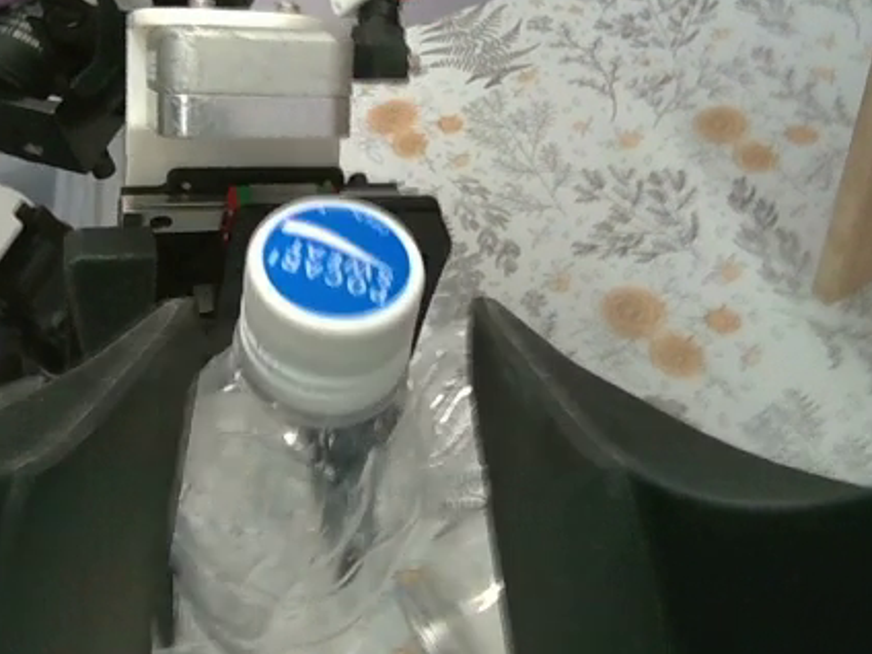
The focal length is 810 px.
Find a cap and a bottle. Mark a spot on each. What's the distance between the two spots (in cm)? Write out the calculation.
Cap: at (336, 274), depth ≈ 13.1 cm
Bottle: at (305, 461), depth ≈ 14.8 cm
Difference across the image ≈ 3.6 cm
Depth difference = 14.8 − 13.1 = 1.7 cm
Straight-line distance = √(difference across the image² + depth difference²) = √(3.6² + 1.7²) = 4.0 cm
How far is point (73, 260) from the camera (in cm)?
19.5
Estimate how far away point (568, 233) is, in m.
0.58
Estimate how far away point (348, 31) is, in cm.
17.8
